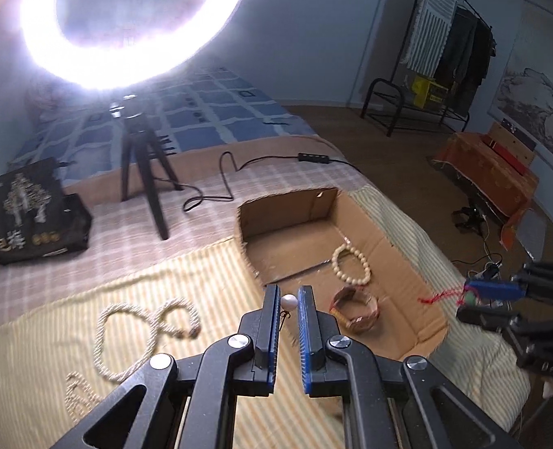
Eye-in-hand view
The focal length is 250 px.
[request] From the camera, how far is the spot at pixel (147, 320)?
[reply] Maybe 24.9 centimeters.
[request] I need the actual distance from the spot at pixel (426, 168) to the spot at pixel (85, 117), not the on-screen one.
[reply] About 183.2 centimeters.
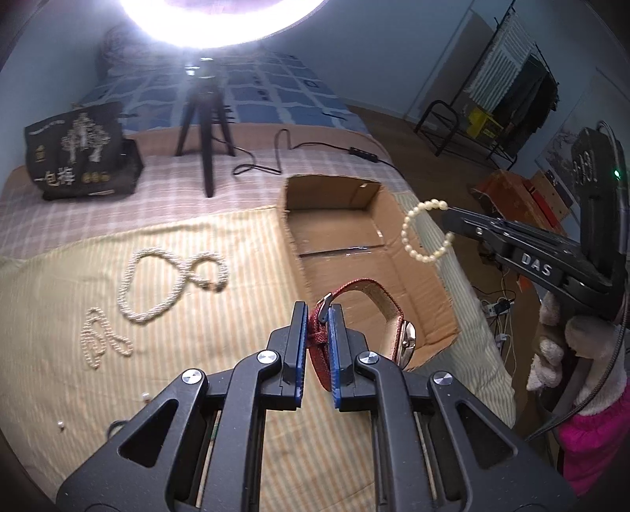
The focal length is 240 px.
[request] From the camera, how far is the spot at pixel (377, 211)?
[reply] Maybe 38.4 centimeters.
[request] I need the actual distance from the spot at pixel (430, 143) to the spot at pixel (311, 152), not the on-screen one.
[reply] About 173.7 centimeters.
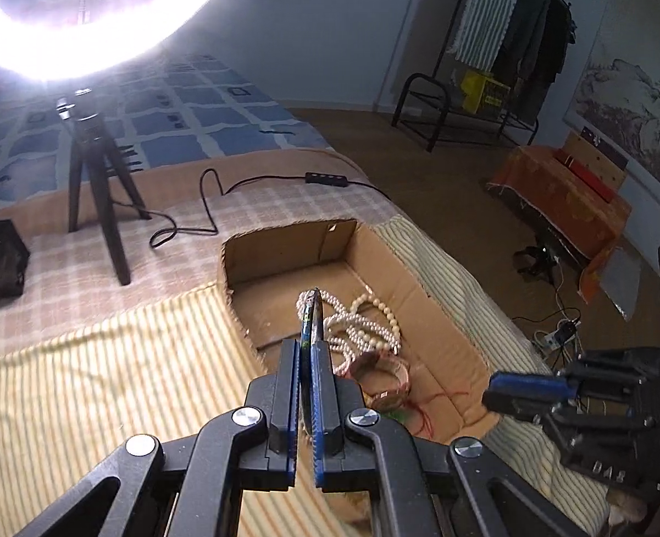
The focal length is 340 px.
[request] From the camera, how far is the spot at pixel (155, 452)?
[reply] Maybe 6.2 centimeters.
[request] I need the actual distance from the spot at pixel (547, 361) to the spot at pixel (23, 191), not the on-screen one.
[reply] About 128.1 centimeters.
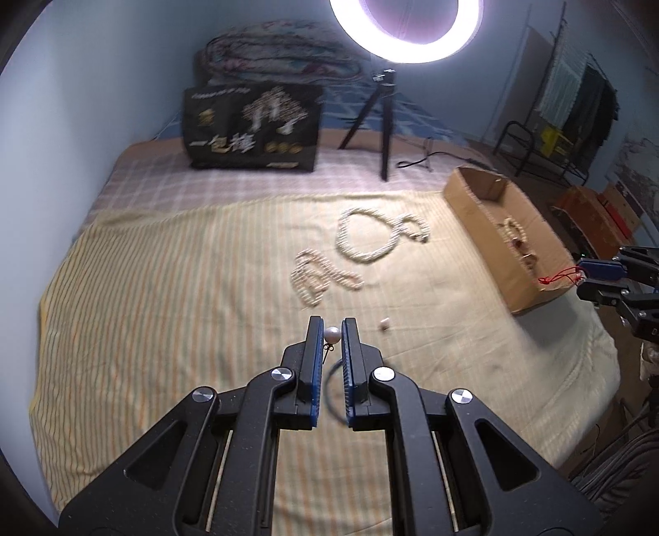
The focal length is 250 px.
[request] From the camera, how far is the spot at pixel (340, 265)?
[reply] Maybe 29.5 centimeters.
[request] I need the actual distance from the spot at pixel (340, 265) to the spot at pixel (314, 185), not the on-screen one.
[reply] About 16.1 centimeters.
